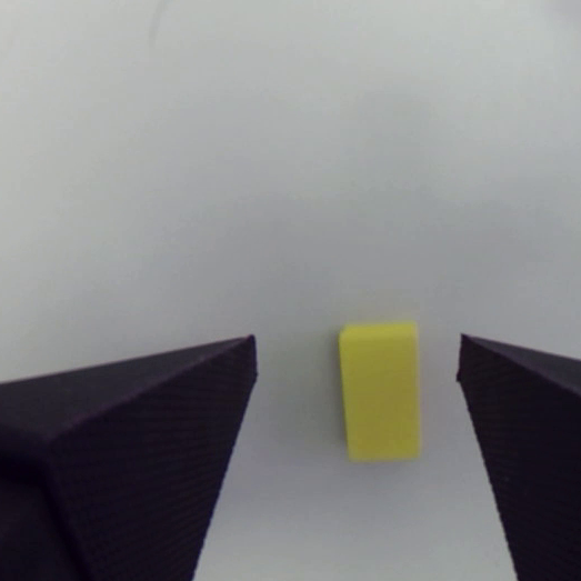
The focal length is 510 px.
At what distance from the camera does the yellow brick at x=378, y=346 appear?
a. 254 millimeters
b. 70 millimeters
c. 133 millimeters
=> c.
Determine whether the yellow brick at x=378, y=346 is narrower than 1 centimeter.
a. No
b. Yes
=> a.
